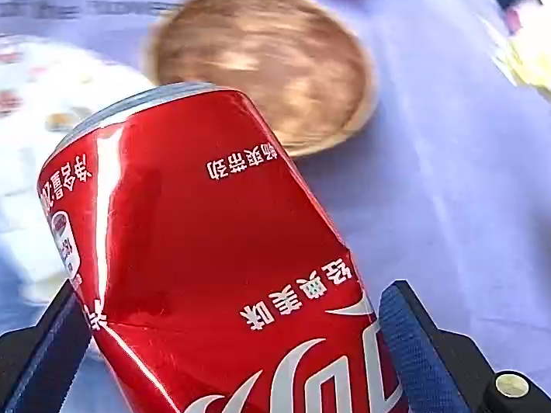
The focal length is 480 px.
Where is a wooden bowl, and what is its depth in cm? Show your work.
Pixel: (263, 67)
Edges: (174, 10), (372, 114)
Size in the image = √((372 − 174)² + (114 − 10)²) = 224 px
True size ≈ 10.4 cm
Depth = focal length × true size / size in the image = 480 × 10.4 / 224 = 22.3 cm
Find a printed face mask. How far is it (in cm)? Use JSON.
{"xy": [15, 122], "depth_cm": 18.3}
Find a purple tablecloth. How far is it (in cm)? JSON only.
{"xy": [441, 192], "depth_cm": 24.0}
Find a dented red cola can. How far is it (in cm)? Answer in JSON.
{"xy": [224, 308], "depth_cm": 8.8}
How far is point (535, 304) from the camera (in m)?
0.22
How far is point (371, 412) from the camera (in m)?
0.09
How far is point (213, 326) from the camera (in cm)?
8.7
